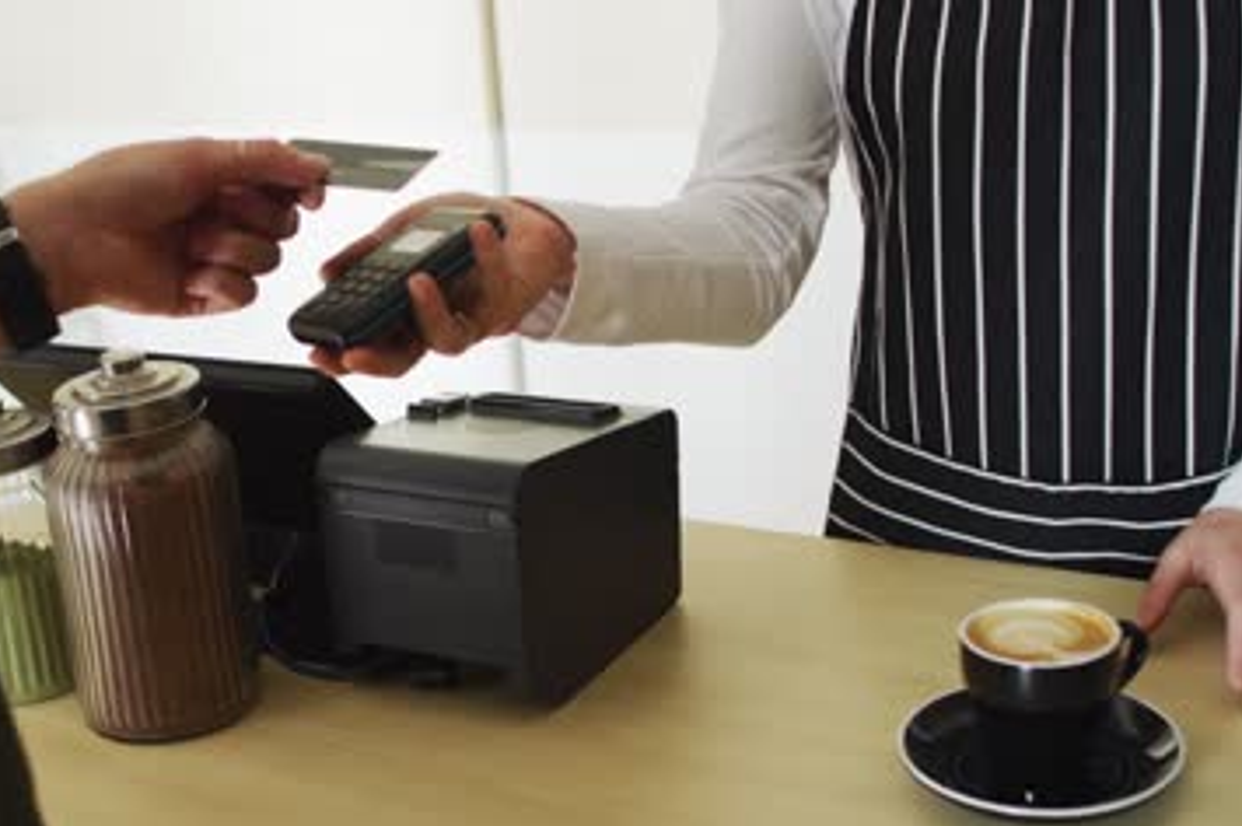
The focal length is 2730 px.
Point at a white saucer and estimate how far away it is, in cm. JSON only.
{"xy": [1107, 778], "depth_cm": 130.4}
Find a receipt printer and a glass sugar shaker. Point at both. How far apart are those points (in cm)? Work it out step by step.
Receipt printer: at (505, 533), depth ≈ 141.3 cm
Glass sugar shaker: at (152, 551), depth ≈ 142.4 cm
Gap across the image ≈ 18.4 cm
Depth gap = 142.4 - 141.3 = 1.1 cm
Total distance = √(gap across the image² + depth gap²) = √(18.4² + 1.1²) = 18.4 cm
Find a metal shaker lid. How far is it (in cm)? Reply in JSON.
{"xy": [127, 397], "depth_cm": 141.2}
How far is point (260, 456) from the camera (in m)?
1.53
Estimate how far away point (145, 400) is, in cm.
140.7
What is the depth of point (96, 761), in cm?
144.7
